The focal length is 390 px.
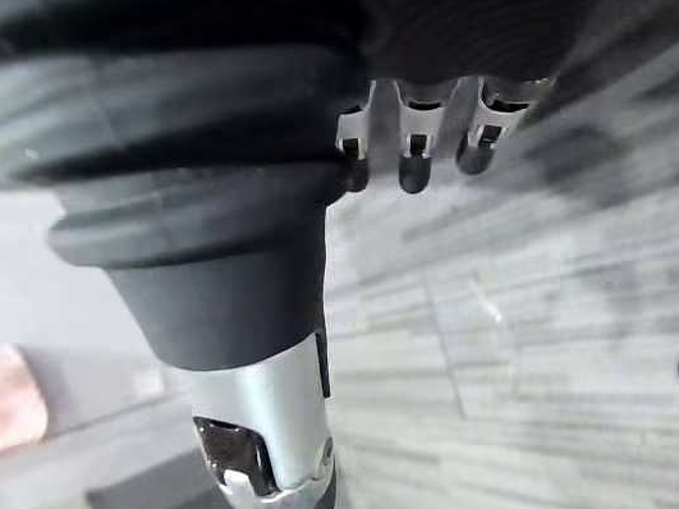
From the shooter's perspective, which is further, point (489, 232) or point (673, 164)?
point (489, 232)

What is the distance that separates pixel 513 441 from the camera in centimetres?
68.7

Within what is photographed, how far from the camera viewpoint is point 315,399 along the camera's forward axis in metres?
0.07

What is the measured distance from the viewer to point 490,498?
74.2 cm

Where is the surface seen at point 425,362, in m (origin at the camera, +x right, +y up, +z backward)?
(0.183, -0.231, -0.819)

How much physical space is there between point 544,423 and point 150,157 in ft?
2.49

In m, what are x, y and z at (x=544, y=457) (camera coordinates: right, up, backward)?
(0.351, -0.348, -0.646)

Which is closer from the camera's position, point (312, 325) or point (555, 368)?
point (312, 325)

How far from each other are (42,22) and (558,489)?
83.2 centimetres

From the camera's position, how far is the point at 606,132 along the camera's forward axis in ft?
1.72

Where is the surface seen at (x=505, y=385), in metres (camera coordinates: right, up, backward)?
(0.298, -0.236, -0.685)

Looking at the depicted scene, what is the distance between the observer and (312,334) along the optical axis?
63 mm

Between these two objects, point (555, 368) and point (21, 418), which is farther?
point (21, 418)

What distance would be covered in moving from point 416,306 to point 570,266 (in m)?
0.32

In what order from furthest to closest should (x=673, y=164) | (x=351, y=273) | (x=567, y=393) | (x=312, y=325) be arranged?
1. (x=351, y=273)
2. (x=567, y=393)
3. (x=673, y=164)
4. (x=312, y=325)

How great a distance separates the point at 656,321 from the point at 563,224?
0.576 ft

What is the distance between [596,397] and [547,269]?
0.671 feet

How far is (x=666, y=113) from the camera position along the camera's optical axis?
476mm

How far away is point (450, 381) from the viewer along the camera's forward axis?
0.77 metres

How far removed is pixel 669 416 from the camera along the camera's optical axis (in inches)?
19.91

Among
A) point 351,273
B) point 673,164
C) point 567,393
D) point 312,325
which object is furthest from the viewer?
point 351,273

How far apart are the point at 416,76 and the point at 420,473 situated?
98.6cm

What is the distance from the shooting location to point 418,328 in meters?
0.82
